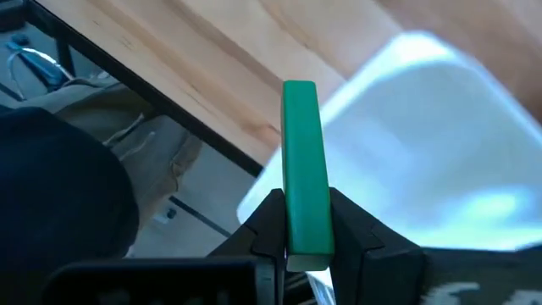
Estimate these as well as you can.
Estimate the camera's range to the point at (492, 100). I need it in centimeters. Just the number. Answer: 19.5
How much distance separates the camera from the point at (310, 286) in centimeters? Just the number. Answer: 39.0
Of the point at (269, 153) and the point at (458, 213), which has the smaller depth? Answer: point at (458, 213)
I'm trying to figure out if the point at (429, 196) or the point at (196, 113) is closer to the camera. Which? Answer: point at (429, 196)
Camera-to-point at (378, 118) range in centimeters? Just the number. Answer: 22.6
